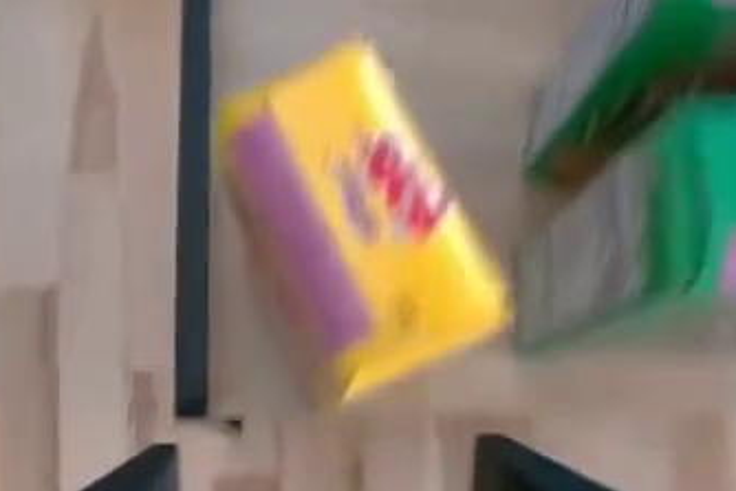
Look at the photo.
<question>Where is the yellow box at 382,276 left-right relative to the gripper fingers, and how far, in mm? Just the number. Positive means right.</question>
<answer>14</answer>
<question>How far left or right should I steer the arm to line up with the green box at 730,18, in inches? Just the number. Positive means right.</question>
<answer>4.0</answer>
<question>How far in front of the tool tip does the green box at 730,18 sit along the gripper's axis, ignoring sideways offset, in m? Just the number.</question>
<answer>0.091</answer>
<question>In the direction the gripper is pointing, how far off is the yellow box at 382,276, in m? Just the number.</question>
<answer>0.051</answer>
